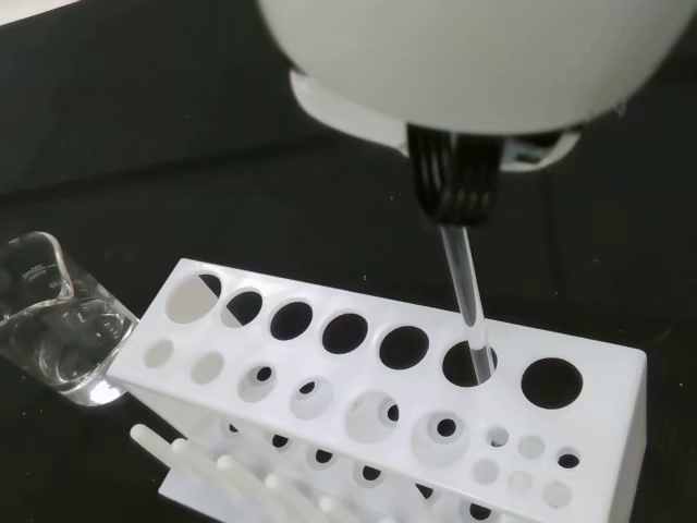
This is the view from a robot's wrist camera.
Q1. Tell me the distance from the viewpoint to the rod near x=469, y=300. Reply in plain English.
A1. I'd say 22.2 cm.

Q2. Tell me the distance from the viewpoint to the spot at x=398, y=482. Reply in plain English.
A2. I'd say 32.7 cm.

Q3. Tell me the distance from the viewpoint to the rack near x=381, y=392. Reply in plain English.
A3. I'd say 26.6 cm.

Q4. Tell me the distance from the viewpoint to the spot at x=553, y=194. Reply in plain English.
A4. I'd say 41.2 cm.

